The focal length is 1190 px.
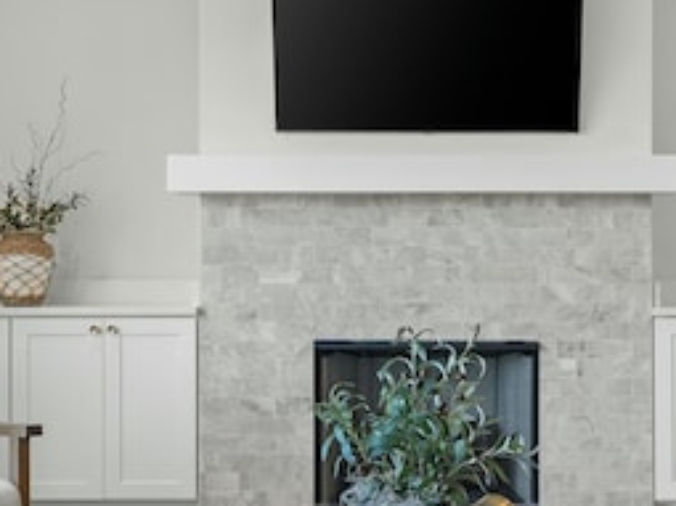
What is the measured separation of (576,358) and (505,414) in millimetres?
388

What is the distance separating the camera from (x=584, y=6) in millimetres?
4858

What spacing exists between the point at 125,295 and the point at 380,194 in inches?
51.9

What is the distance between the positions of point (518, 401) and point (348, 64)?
5.08ft

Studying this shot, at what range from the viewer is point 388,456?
7.54ft

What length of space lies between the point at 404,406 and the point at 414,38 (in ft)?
9.32

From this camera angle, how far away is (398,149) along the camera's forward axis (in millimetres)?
4934

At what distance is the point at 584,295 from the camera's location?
15.8 ft

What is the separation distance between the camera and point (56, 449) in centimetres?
494

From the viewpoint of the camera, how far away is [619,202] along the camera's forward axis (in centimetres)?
482

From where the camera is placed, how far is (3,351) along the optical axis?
4.95 metres

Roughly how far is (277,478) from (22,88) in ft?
7.02

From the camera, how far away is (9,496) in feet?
11.6

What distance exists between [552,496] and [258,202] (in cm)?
170

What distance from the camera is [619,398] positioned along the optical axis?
4773 mm

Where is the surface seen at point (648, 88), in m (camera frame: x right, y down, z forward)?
(1.28, -0.68, 4.84)

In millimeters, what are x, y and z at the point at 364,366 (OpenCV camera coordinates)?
(114, 475, 4969)

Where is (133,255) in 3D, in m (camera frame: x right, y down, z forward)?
(-0.91, 0.01, 5.46)
